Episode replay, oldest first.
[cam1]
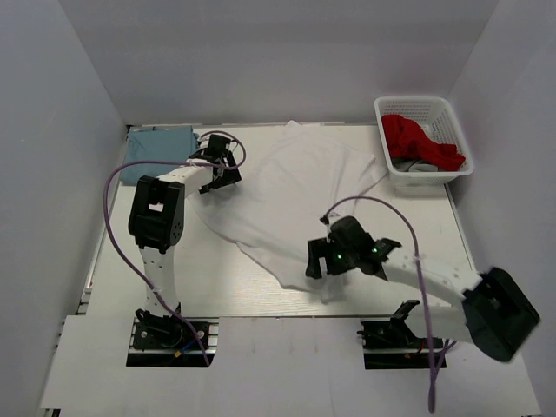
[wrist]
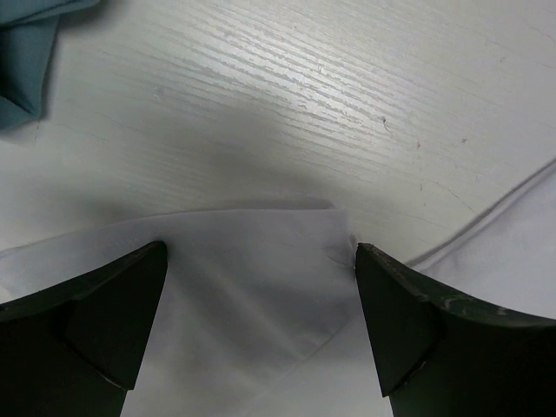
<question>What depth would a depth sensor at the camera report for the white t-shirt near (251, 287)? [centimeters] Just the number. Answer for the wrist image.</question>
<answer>16.0</answer>
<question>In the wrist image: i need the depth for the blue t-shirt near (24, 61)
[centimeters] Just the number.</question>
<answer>11.8</answer>
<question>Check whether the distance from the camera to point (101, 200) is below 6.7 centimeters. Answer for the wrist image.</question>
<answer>no</answer>
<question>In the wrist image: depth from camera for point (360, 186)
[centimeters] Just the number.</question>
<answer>14.9</answer>
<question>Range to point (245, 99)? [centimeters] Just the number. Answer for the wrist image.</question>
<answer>13.7</answer>
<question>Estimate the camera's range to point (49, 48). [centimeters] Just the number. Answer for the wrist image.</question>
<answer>12.0</answer>
